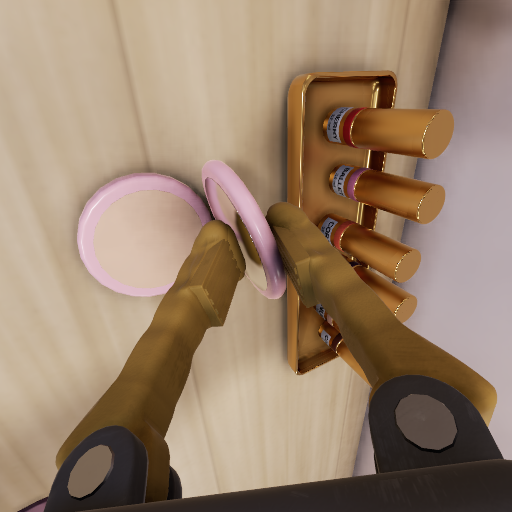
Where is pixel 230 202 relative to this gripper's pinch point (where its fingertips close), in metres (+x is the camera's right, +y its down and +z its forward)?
(-0.009, -0.013, -0.020)

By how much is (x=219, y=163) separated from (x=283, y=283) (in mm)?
56

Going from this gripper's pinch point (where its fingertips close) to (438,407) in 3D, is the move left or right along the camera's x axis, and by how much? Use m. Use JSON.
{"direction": "right", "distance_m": 0.032}

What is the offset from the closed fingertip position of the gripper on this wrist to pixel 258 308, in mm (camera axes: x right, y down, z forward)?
(3, 50, 102)

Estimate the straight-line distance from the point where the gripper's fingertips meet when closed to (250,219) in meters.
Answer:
0.028

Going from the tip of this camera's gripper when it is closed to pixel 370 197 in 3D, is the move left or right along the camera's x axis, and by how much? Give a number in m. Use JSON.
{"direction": "right", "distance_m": 0.071}

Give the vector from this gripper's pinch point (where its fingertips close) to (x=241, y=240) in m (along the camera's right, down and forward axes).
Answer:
(-0.006, 0.001, -0.004)

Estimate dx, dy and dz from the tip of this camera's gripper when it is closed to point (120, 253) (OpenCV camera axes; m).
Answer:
(-0.071, 0.006, 0.021)

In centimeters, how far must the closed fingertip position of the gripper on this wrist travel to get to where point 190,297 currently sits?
4.6

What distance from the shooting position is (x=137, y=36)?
0.133 meters

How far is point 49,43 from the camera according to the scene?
4.76 inches

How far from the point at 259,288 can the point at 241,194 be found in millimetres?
56

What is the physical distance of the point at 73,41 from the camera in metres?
0.124

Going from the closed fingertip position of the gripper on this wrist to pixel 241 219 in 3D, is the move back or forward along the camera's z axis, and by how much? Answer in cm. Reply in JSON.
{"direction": "back", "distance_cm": 2.2}

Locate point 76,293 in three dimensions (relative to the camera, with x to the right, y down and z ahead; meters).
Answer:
(-0.101, 0.021, 0.167)

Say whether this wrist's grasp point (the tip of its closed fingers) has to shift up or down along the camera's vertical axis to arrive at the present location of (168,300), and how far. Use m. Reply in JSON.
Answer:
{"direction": "down", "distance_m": 0.023}

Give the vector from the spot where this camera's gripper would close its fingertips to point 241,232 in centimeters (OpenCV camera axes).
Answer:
(-0.6, -0.2, -1.1)

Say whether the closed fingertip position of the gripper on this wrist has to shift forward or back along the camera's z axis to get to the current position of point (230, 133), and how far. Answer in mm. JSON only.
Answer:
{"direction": "forward", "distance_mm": 34}

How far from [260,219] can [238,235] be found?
1.03 inches

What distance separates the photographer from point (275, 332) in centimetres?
25.9
